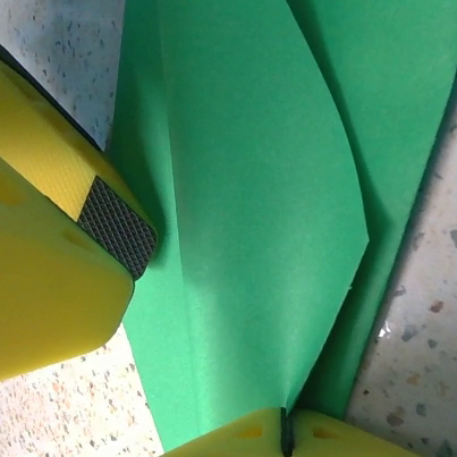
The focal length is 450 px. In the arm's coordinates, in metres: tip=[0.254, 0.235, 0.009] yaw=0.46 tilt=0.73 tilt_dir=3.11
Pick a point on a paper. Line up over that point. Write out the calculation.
Paper: pixel (248, 197)
Spot straight below the gripper: (299, 427)
Error right in the image ≈ -0.006 m
Error up in the image ≈ 0.049 m
Image right, in the arm's axes = (cos(yaw), sin(yaw)) = (cos(0.46), sin(0.46)) = (0.896, 0.444)
Image up, in the arm's axes = (-sin(yaw), cos(yaw)) = (-0.444, 0.896)
Move = error right × image right + error up × image up = -0.006 × (0.896, 0.444) + 0.049 × (-0.444, 0.896) = (-0.027, 0.041) m
Goal = tip + move = (0.254, 0.235) + (-0.027, 0.041) = (0.227, 0.276) m
Length of the move = √((-0.027)² + 0.041²) = 0.049 m
Lined up already (within 0.02 m)? 0.049 ≥ 0.02, so no
